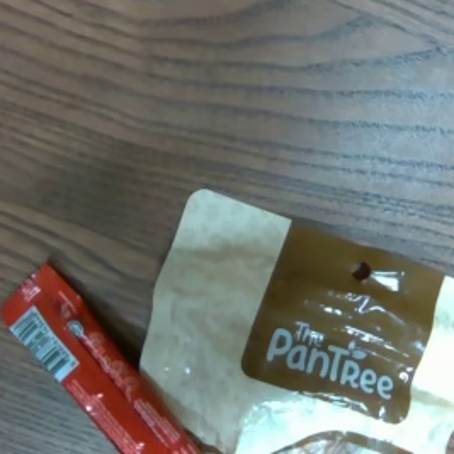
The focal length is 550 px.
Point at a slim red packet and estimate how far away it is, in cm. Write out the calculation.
Location: (48, 318)
Edge pixels: (107, 436), (154, 395)
Apparent size = √((154 − 107)² + (436 − 395)²) = 62 px
True size ≈ 2.7 cm
Distance from the camera = focal length × true size / apparent size = 550 × 2.7 / 62 = 24.0 cm
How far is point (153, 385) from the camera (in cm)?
23.1
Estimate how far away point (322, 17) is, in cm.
22.1
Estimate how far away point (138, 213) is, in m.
0.233
